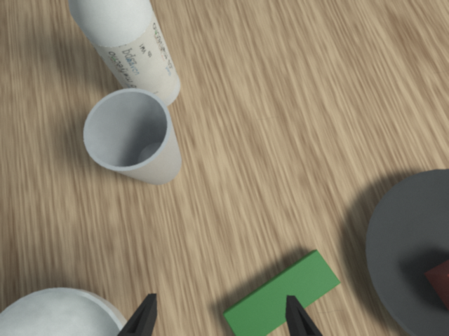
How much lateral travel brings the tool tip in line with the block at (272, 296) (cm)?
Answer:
The off-center distance of the block at (272, 296) from the gripper centerline is 4.1cm to the right.
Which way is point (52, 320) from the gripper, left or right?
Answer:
To reach point (52, 320), the hand has to go left.
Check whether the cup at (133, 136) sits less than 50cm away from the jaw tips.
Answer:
yes
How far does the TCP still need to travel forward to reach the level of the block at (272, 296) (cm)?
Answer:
Along the tool axis, the block at (272, 296) sits beyond the tool tip by 9.8cm.
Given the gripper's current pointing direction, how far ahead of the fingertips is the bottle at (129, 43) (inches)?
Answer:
The forward distance from the fingertips along the approach axis to the bottle at (129, 43) is 4.8in.
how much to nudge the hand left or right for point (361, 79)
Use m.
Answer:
The horizontal offset in the image from the tool tip to point (361, 79) is 0.147m to the right.
